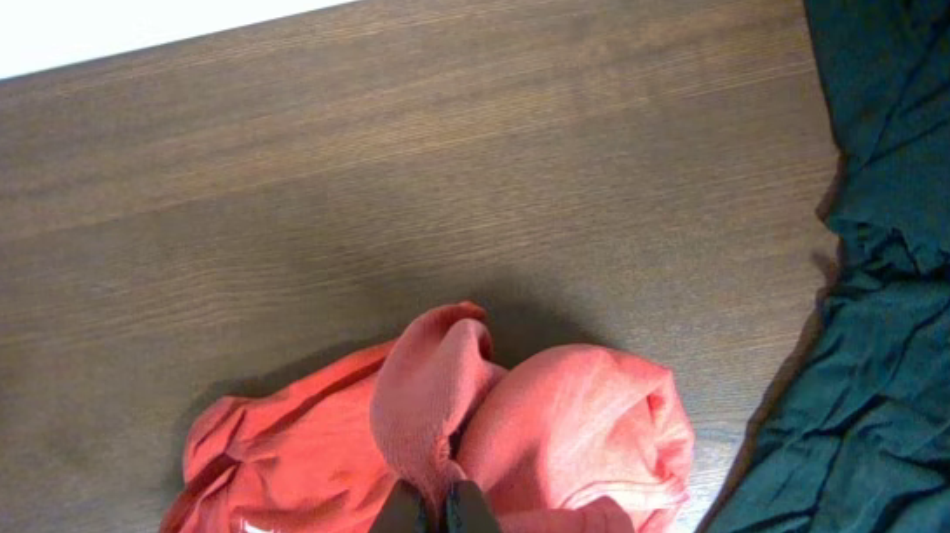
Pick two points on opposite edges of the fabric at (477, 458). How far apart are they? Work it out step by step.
Actual size ≈ 36.4 cm
Edge pixels: (185, 458), (689, 458)
Size in pixels = 689 - 185 = 504 px
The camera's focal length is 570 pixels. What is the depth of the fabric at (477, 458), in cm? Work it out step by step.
Distance = focal length * actual size / size in pixels = 570 * 36.4 / 504 = 41.2 cm
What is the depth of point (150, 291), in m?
0.47
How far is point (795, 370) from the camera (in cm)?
42.9
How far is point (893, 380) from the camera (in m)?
0.41
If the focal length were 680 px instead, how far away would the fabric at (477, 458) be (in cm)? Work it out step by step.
Distance = focal length * actual size / size in pixels = 680 * 36.4 / 504 = 49.1 cm
